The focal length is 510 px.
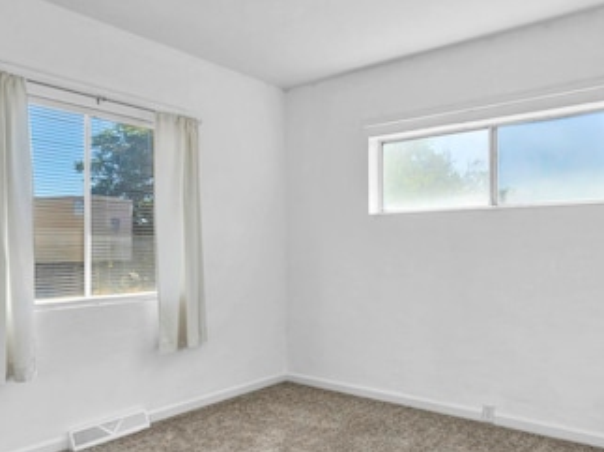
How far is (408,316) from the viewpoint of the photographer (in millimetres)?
3802

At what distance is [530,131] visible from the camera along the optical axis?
3.32m

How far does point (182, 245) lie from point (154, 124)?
85 cm

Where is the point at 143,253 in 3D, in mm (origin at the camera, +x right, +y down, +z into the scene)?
(-1065, 194, 3645)

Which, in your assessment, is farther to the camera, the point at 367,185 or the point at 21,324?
the point at 367,185

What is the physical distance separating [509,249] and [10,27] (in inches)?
127

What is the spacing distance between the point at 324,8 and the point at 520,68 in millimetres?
1319

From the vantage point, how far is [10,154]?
2.92 m

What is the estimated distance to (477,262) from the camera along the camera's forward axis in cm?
344

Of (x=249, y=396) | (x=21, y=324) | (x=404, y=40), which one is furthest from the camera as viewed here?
(x=249, y=396)

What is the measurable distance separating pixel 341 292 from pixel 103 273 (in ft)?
5.88

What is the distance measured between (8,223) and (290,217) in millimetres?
2260

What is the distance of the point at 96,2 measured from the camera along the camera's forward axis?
10.4 feet

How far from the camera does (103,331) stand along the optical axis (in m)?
3.40

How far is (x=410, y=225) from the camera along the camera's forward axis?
3.81 meters

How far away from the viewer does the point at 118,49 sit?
354cm

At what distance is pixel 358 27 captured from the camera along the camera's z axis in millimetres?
3350

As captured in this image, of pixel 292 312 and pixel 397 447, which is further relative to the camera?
pixel 292 312

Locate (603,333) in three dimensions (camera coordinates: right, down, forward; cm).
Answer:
(180, 64, 288)

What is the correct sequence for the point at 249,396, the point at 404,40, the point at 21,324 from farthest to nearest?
the point at 249,396
the point at 404,40
the point at 21,324

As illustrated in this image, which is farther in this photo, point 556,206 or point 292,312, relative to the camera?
point 292,312

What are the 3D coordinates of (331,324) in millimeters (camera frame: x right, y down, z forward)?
(268, 830, 4284)

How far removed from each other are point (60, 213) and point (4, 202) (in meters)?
0.40
